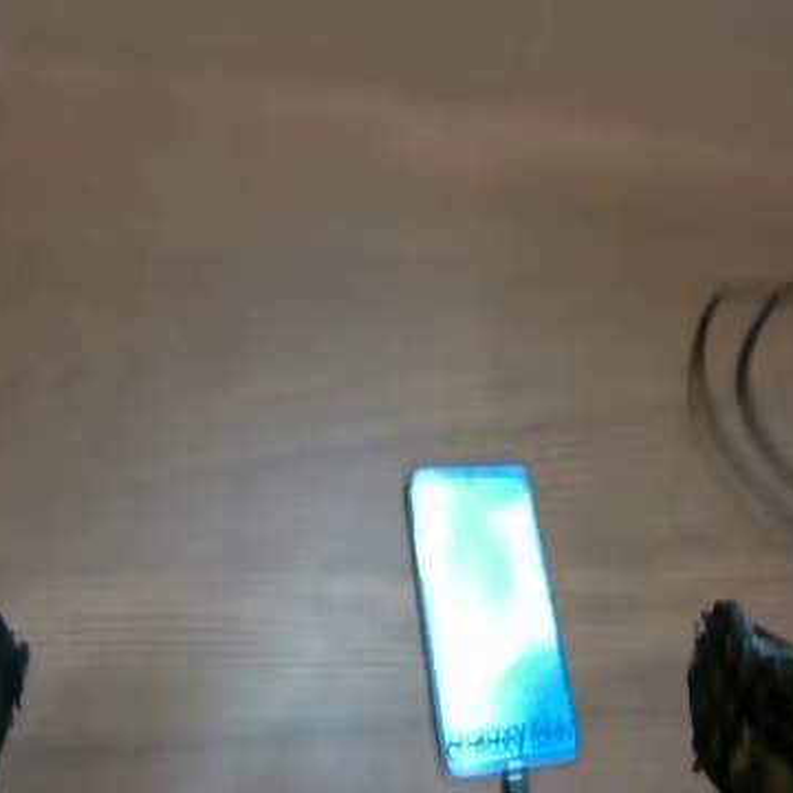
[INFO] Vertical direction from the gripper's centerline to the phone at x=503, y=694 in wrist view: down
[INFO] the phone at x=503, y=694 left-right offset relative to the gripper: 2.8 inches right
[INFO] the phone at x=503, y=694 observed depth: 14.7 inches
